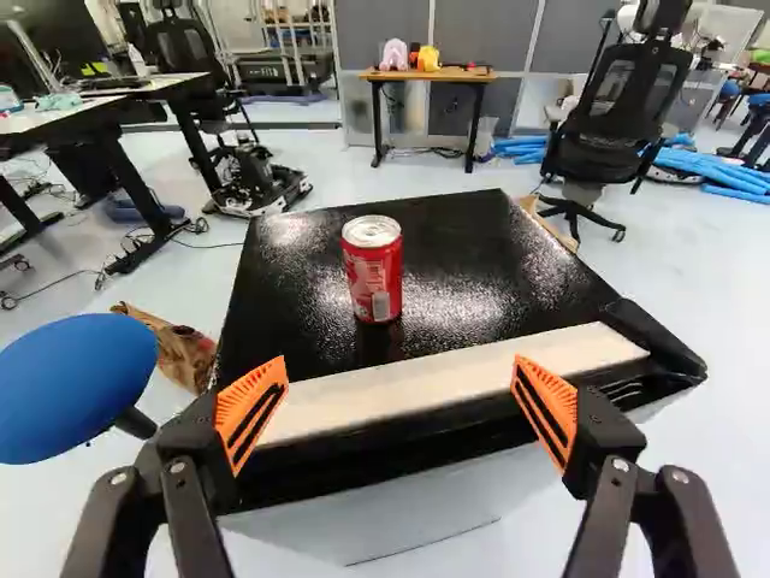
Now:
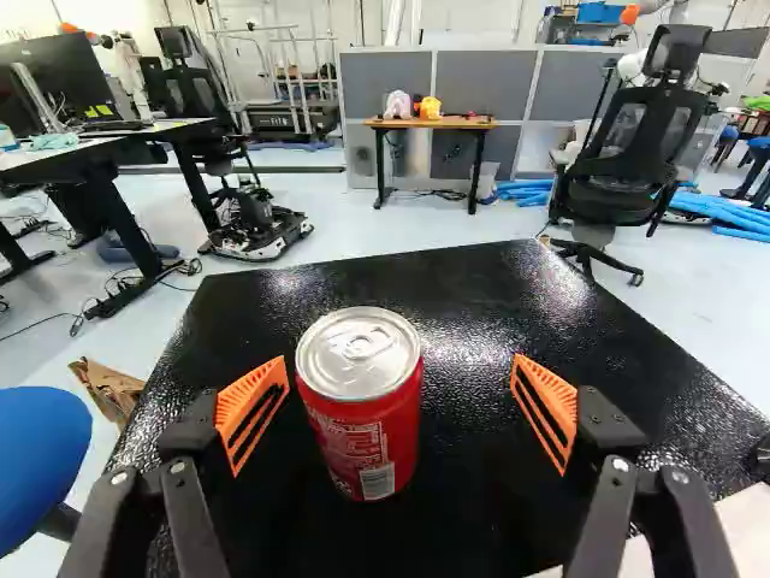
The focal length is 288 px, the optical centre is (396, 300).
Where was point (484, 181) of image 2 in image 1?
[482, 137]
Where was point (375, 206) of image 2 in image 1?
[373, 164]
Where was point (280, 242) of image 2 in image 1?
[282, 201]
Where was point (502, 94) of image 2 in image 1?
[502, 43]
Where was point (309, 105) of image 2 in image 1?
[301, 53]
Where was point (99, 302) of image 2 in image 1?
[118, 259]
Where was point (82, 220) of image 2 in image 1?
[84, 182]
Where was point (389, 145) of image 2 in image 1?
[386, 98]
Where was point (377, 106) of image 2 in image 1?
[373, 56]
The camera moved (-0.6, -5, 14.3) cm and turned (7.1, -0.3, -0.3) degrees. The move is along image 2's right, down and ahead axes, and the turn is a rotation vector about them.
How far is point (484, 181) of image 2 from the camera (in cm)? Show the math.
Same point in image 1: (482, 137)
Lens distortion: small
With the camera's turn undone = (482, 137) rotated by (-7.1, 0.3, 0.3) degrees = (479, 181)
Shift in x = 479 − 484 = -5 px, too small to triangulate
Depth ≈ 269.2 cm
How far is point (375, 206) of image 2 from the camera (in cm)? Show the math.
Same point in image 1: (373, 164)
Lens distortion: small
With the camera's turn undone = (373, 164) rotated by (-7.1, 0.3, 0.3) degrees = (376, 205)
Shift in x = 376 − 375 = 1 px, too small to triangulate
Depth ≈ 265.8 cm
